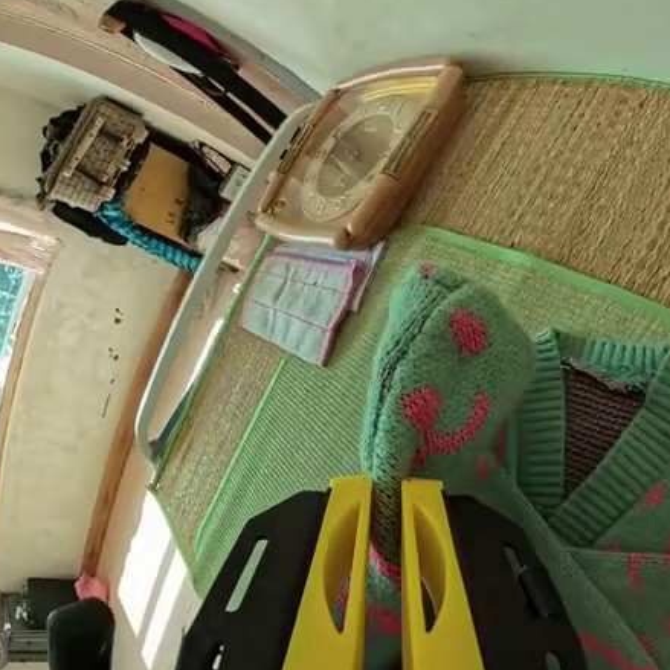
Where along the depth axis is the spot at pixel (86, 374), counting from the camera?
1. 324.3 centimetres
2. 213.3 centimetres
1. 324.3 centimetres
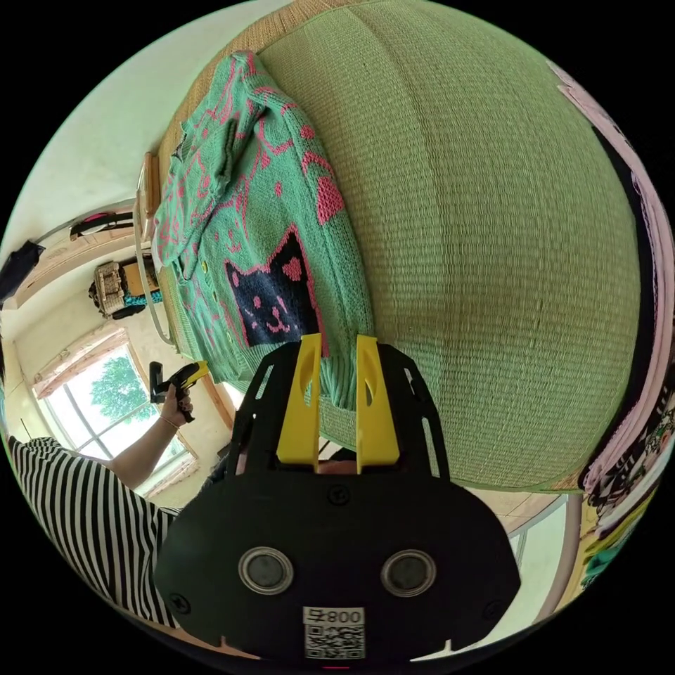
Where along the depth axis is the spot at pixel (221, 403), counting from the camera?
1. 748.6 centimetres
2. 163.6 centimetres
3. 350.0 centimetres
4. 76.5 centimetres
3. 350.0 centimetres
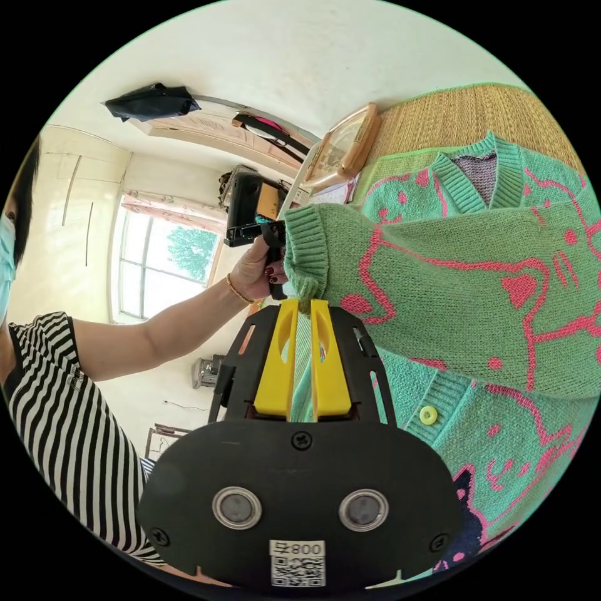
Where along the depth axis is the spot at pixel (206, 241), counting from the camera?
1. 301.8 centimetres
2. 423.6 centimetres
1. 301.8 centimetres
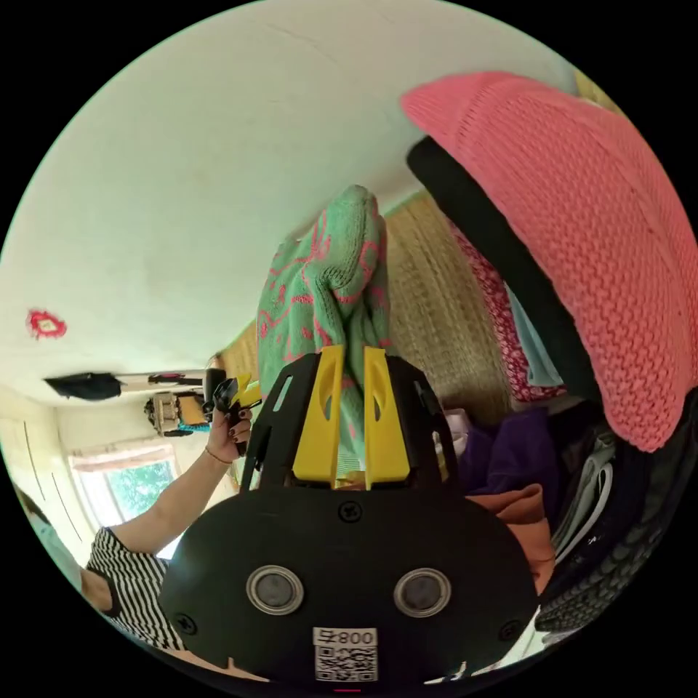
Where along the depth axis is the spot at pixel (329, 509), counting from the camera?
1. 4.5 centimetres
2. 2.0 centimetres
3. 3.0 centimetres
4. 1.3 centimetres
1. 4.5 centimetres
